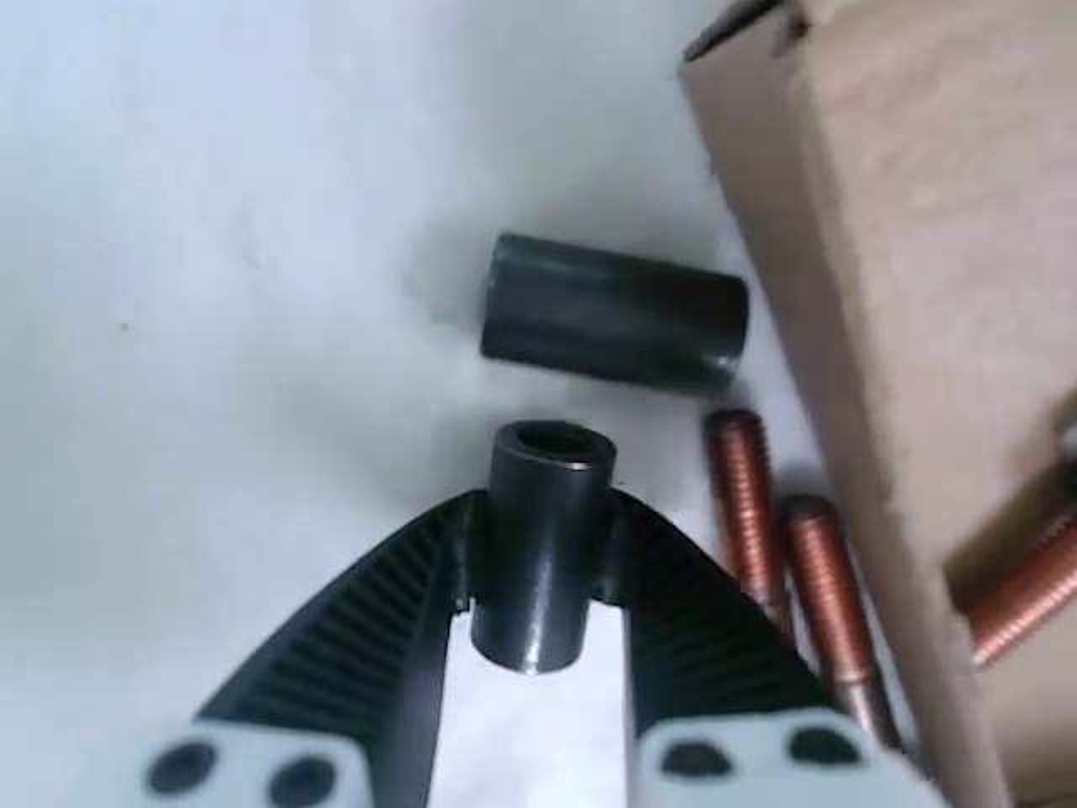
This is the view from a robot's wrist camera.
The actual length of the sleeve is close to 4.1 cm.
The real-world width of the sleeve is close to 1.9 cm.
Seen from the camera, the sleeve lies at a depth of 11.8 cm.
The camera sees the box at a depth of 12.9 cm.
